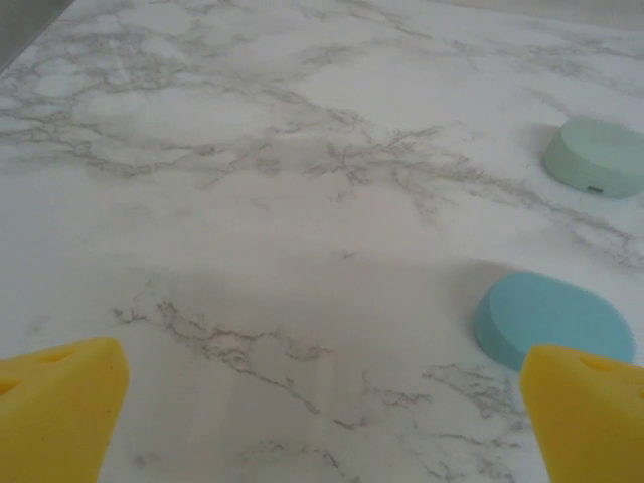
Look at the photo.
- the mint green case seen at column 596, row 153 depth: 21.7 centimetres.
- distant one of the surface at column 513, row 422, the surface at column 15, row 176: The surface at column 15, row 176.
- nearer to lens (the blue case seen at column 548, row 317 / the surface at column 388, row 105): The blue case seen at column 548, row 317.
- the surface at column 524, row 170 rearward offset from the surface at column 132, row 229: 4.2 centimetres.
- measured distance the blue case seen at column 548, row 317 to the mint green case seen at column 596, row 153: 11.4 centimetres.
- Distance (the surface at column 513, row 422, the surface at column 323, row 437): 7.8 centimetres.
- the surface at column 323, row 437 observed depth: 15.2 centimetres.
